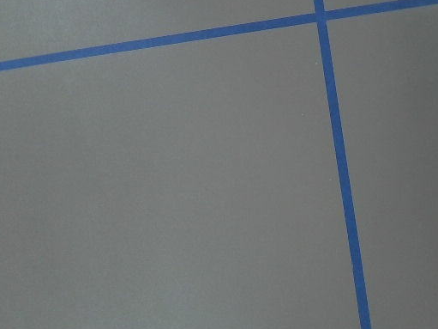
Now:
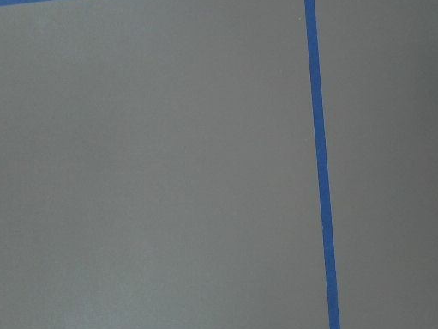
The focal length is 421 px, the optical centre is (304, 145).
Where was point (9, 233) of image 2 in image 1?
[44, 287]
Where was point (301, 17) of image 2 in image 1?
[317, 62]
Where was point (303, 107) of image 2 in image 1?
[324, 148]
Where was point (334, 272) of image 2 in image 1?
[365, 309]
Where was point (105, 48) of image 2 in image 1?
[131, 102]
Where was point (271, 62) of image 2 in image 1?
[291, 106]
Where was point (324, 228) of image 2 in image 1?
[352, 265]
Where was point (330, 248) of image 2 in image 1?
[360, 285]
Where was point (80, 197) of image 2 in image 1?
[111, 247]
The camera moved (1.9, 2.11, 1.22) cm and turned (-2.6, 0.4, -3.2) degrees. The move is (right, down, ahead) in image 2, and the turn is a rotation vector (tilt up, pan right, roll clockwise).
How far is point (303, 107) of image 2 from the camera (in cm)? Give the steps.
Match in image 1: (324, 148)
Lens distortion: small
With the camera's turn undone = (324, 148) rotated by (2.6, -0.4, 3.2) degrees = (321, 130)
Disparity in y = 130 - 107 = 23 px
Pixels from centre = 130 - 145 = -15 px
Depth = (focal length * move down - pixels from centre * move ahead) / disparity = (421 * 2.11 - (-15) * 1.22) / 23 = (888.31 - (-18.3)) / 23 = 906.61 / 23 = 39.4 cm
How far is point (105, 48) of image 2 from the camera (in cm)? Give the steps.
Match in image 1: (131, 102)
Lens distortion: small
With the camera's turn undone = (131, 102) rotated by (2.6, -0.4, 3.2) degrees = (130, 73)
Disparity in x = 130 - 105 = 25 px
Pixels from centre = 130 - 304 = -174 px
Depth = (focal length * move right - pixels from centre * move ahead) / disparity = (421 * 1.9 - (-174) * 1.22) / 25 = (799.9 - (-212.28)) / 25 = 1012.18 / 25 = 40.5 cm
